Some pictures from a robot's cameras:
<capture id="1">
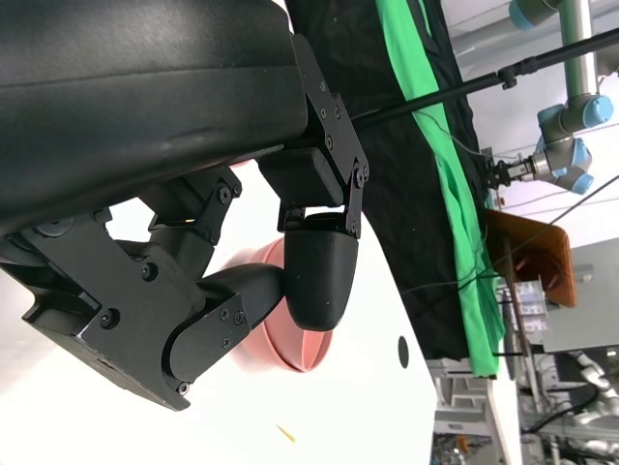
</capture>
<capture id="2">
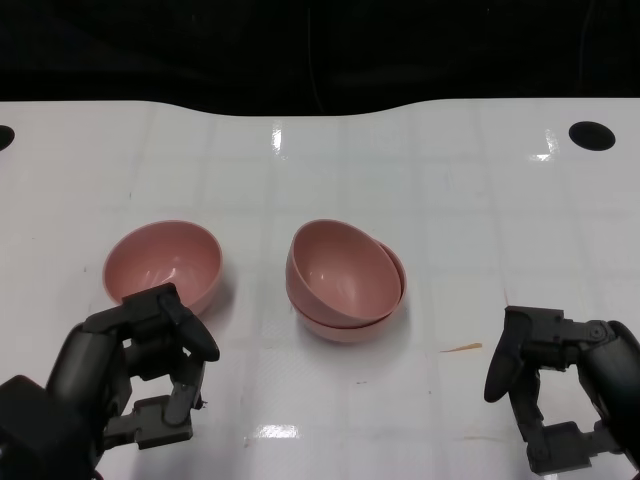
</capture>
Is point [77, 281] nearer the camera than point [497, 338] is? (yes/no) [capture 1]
yes

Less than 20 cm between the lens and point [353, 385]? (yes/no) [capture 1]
no

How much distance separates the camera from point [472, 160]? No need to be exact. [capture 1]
About 116 cm.

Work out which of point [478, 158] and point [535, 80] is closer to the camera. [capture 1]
Point [478, 158], I think.

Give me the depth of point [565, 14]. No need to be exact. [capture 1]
Close to 102 cm.

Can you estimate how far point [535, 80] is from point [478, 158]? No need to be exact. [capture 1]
Roughly 79 cm in a straight line.

